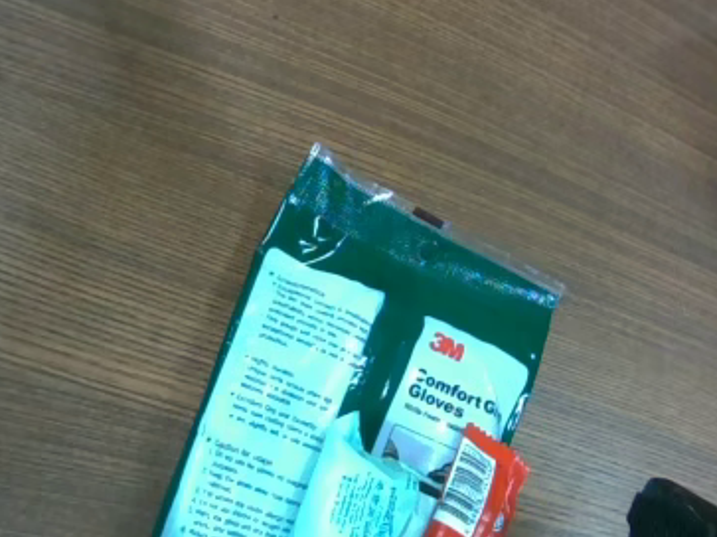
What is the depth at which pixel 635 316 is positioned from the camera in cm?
33.9

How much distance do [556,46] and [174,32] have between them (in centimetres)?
19.8

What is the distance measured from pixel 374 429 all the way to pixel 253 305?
68 millimetres

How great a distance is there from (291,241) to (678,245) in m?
0.224

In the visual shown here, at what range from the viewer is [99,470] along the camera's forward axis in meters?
0.221

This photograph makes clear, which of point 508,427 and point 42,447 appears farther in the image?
point 508,427

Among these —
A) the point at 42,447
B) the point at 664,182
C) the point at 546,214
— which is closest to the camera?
the point at 42,447

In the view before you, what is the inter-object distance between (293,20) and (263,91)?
38 millimetres

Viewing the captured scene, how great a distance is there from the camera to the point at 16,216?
8.82 inches

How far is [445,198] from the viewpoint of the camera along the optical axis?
0.303 m

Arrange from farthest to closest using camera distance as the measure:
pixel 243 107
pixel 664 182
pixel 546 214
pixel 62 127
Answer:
pixel 664 182, pixel 546 214, pixel 243 107, pixel 62 127

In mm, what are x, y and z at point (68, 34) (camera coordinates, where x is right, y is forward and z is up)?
(-113, 243, 91)

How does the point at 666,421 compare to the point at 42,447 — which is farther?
the point at 666,421

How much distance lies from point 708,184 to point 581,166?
0.089 metres

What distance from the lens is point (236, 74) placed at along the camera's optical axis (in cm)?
26.9

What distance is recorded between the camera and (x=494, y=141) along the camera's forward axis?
32.1 cm

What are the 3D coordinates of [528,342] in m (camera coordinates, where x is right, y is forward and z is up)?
(0.075, 0.293, -0.033)

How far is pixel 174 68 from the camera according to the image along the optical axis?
10.18 inches

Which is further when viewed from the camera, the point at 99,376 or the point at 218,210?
the point at 218,210

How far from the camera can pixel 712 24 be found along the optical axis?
1.318 feet

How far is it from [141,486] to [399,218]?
15.0 centimetres

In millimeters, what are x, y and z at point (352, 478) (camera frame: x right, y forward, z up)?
(-2, 226, -75)

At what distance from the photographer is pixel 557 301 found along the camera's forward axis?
0.307 metres
